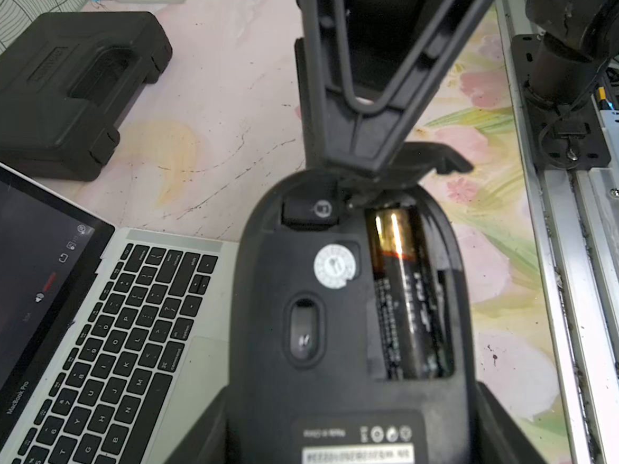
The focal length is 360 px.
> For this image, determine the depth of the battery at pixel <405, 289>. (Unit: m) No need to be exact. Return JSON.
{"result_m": 0.08}
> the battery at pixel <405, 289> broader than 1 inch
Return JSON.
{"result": false}
